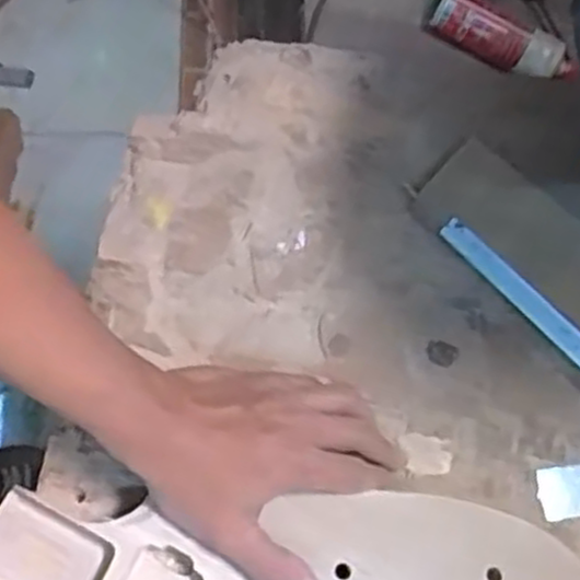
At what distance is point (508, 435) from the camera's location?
557 mm

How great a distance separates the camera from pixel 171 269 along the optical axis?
0.591 metres

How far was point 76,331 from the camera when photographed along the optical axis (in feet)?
1.310

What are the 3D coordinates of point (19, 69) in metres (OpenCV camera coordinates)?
(-0.489, -0.399, 1.450)

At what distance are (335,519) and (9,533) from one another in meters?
0.192

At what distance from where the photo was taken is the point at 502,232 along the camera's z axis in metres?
0.577

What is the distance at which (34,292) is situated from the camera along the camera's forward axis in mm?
370

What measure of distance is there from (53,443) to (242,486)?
15.3 cm

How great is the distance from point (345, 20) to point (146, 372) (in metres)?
0.791

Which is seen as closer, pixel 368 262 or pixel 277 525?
pixel 277 525

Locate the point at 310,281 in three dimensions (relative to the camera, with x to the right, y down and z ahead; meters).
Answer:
(0.015, -0.006, 0.593)

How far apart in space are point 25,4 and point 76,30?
0.110 m

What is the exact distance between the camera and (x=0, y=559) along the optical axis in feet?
1.624

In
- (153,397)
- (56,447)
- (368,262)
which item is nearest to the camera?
(153,397)

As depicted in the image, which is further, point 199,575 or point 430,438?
point 430,438

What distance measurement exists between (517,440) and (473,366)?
5.7 centimetres

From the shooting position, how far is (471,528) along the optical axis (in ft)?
1.641

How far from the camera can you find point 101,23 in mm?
1497

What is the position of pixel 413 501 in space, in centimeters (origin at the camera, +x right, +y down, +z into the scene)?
(7.6, 12.8, 50.6)

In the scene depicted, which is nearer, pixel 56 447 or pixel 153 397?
pixel 153 397

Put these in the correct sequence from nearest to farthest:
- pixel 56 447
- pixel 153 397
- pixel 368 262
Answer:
1. pixel 153 397
2. pixel 56 447
3. pixel 368 262

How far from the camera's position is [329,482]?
494mm

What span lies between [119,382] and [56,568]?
13.9cm
